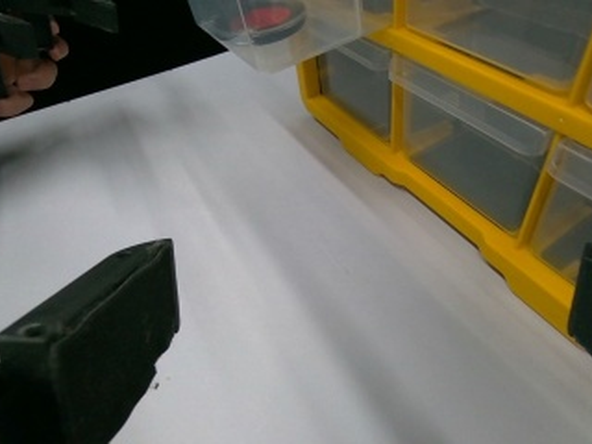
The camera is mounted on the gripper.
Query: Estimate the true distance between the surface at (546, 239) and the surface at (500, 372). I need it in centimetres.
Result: About 7.9 centimetres.
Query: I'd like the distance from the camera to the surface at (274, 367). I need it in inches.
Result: About 9.2 inches.
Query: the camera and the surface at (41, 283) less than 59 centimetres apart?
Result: Yes.
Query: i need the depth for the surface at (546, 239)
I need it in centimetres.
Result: About 21.6 centimetres.
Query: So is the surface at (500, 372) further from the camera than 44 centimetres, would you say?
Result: No.
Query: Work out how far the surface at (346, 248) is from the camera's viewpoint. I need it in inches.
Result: About 11.3 inches.
